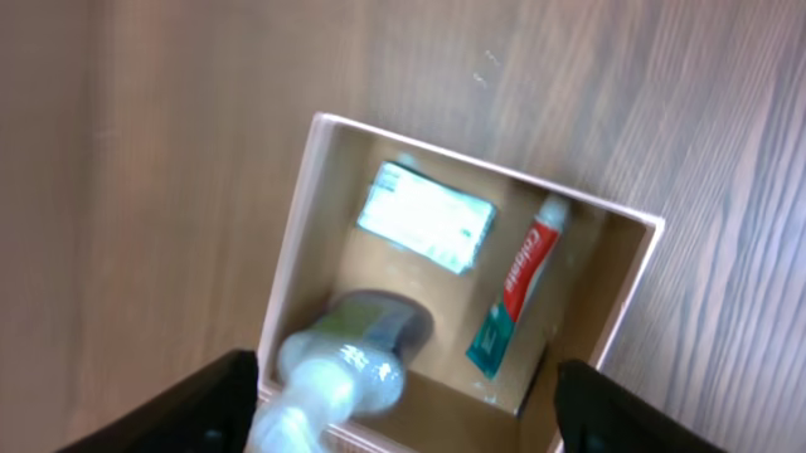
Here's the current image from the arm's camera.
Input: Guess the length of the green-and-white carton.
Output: Approx. 3.5 inches
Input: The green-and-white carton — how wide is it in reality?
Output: Approx. 2.1 inches
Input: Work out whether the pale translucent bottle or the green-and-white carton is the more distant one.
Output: The green-and-white carton
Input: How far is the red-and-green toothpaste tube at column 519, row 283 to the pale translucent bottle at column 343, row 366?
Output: Approx. 5.8 inches
